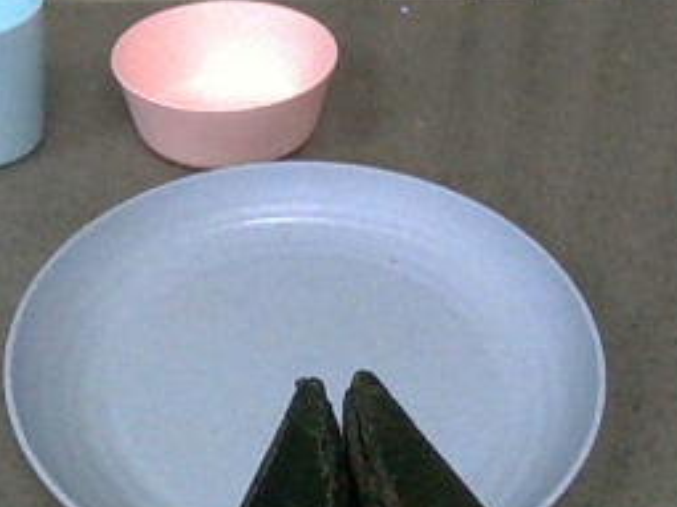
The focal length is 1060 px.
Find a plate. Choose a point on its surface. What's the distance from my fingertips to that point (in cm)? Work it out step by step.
Where the fingertips would meet: at (333, 404), depth ≈ 10.0 cm
Plate: at (163, 338), depth ≈ 43.3 cm
Forward = object depth - fingertip depth = 43.3 - 10.0 = 33.3 cm
Right of the fingertips ≈ -4.3 cm
Down from the fingertips ≈ 4.8 cm
Straight-line distance = √(forward² + right² + down²) = √(33.3² + (-4.3)² + 4.8²) = 33.9 cm
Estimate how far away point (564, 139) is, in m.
0.569
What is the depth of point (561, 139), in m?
0.569
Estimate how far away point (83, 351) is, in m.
0.419
